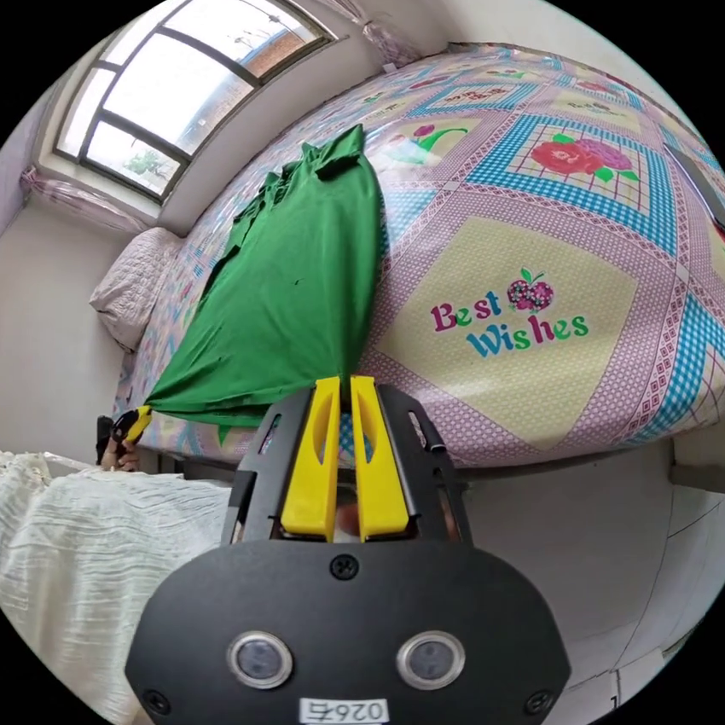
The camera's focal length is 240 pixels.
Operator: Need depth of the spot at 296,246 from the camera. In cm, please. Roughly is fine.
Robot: roughly 36 cm
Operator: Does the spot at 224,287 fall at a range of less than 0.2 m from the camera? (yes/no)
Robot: no
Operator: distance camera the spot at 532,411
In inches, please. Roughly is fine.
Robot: roughly 6 in
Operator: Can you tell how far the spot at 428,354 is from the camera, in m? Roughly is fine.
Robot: roughly 0.22 m
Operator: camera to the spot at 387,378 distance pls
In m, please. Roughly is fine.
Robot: roughly 0.24 m
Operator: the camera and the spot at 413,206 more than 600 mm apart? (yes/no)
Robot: no
